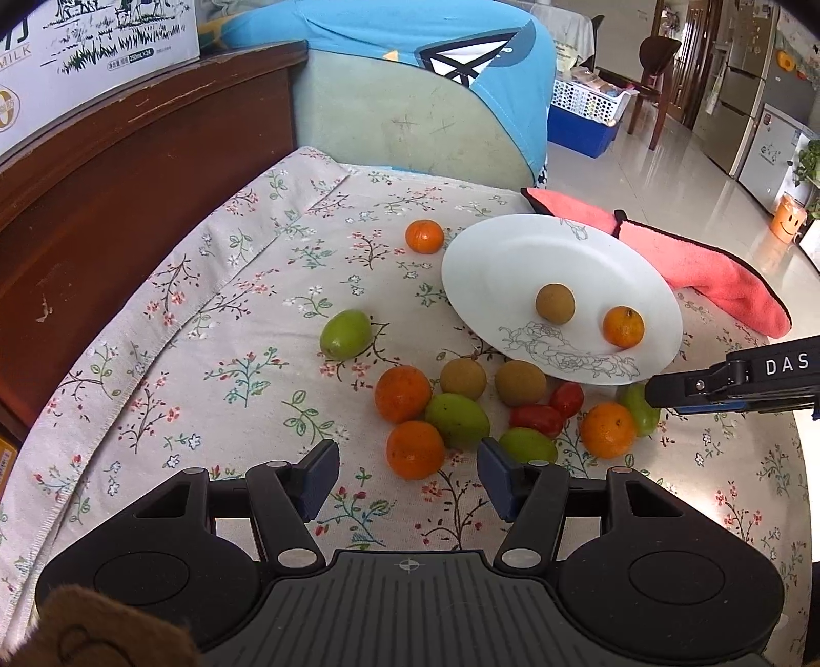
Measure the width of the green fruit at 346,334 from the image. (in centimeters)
3.6
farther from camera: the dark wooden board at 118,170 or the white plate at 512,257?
white plate
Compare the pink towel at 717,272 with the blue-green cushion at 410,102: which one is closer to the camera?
pink towel
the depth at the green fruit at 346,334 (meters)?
0.229
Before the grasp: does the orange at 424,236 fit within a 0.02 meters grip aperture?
No
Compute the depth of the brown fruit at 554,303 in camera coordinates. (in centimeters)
25.2
